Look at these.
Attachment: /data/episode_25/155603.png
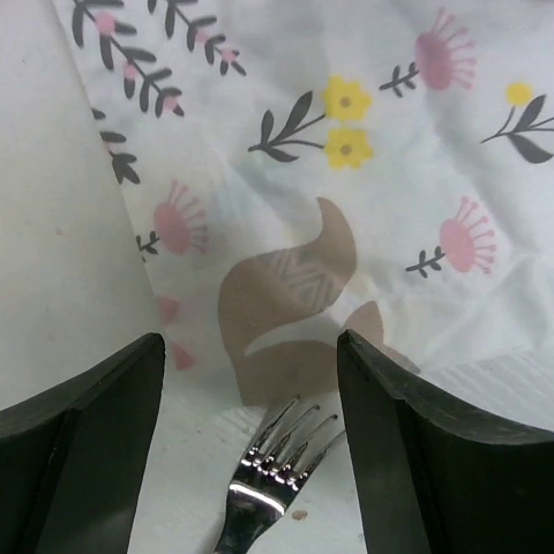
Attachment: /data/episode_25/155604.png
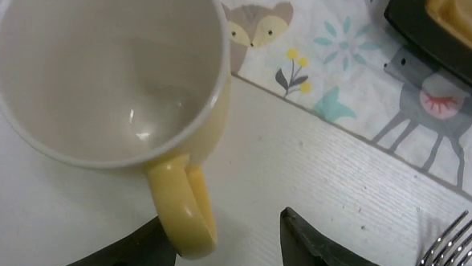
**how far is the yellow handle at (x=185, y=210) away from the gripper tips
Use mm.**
48 mm

